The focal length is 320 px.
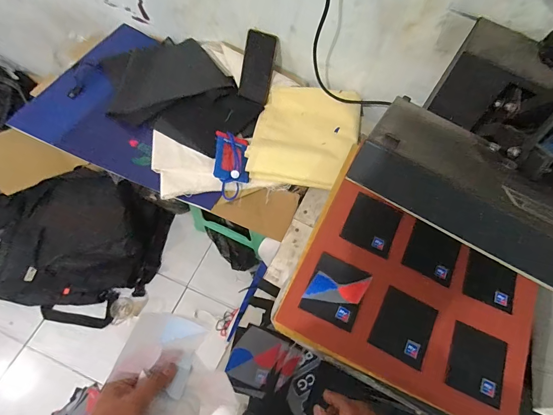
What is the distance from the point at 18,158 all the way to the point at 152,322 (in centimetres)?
136.9

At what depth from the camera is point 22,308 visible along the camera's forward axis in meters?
1.238

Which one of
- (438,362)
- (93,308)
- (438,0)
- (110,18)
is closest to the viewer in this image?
(438,362)

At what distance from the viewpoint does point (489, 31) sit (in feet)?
1.646

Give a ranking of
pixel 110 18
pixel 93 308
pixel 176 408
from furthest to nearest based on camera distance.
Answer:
pixel 93 308, pixel 110 18, pixel 176 408

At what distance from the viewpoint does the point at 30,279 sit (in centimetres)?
124.0

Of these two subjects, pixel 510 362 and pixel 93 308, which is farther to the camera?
pixel 93 308

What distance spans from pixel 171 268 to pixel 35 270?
46.5cm

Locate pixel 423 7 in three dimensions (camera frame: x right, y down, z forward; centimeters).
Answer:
(27.2, -36.9, 56.8)

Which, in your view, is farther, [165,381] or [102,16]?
[102,16]

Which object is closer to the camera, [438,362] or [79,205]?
[438,362]

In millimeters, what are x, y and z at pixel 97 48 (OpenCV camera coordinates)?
(-466, -419, 884)

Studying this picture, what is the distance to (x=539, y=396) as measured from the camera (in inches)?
20.25

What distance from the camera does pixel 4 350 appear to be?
133.6 centimetres

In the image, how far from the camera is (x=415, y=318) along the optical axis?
0.500 meters

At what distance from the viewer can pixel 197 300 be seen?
1.243m

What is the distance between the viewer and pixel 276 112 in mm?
798

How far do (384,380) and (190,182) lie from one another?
539mm

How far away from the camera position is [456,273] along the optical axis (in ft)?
1.741

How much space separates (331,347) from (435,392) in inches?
6.59

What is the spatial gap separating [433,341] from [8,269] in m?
1.431

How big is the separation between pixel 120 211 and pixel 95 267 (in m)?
0.221

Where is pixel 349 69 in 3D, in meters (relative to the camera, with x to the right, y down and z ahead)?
(0.176, -0.329, 0.752)
